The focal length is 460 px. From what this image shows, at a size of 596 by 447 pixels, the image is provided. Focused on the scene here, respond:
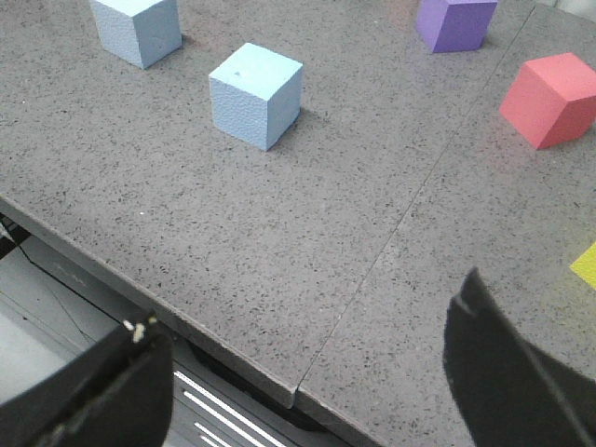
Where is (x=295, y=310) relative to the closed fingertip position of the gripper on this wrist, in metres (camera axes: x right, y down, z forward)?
(-0.003, 0.038, 0.212)

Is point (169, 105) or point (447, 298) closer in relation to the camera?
point (447, 298)

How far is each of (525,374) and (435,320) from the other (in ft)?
0.872

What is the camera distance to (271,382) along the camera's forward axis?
0.302m

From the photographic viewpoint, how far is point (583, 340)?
332 millimetres

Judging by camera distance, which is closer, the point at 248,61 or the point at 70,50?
the point at 248,61

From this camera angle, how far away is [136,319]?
10.5 cm

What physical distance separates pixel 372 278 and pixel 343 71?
260mm

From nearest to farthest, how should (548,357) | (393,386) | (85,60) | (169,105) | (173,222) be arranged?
(548,357)
(393,386)
(173,222)
(169,105)
(85,60)

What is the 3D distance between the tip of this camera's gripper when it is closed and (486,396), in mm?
43

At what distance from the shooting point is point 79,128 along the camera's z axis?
0.423 m

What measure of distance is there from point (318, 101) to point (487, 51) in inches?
9.22

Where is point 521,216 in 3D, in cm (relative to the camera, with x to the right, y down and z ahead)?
(19.5, 0.3, 39.9)

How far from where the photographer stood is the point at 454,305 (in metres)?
0.109

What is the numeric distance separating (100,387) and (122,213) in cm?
30.8

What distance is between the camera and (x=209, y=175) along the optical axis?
15.77 inches

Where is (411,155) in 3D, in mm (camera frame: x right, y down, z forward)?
(110, -55, 436)

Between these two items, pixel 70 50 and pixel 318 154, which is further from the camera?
pixel 70 50

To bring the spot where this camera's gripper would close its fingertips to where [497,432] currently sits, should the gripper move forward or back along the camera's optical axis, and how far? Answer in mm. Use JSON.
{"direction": "back", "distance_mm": 27}

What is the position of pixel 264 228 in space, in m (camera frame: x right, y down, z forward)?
(-0.025, 0.013, 0.371)

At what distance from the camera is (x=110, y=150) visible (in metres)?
0.410

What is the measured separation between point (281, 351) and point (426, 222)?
0.548 feet

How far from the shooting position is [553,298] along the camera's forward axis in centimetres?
35.2

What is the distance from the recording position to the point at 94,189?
1.253 ft

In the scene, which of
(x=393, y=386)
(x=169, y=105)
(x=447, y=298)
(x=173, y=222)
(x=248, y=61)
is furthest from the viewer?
(x=169, y=105)

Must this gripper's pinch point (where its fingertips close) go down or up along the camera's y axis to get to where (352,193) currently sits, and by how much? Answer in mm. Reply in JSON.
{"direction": "up", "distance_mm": 49}

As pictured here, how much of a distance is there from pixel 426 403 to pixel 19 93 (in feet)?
1.470
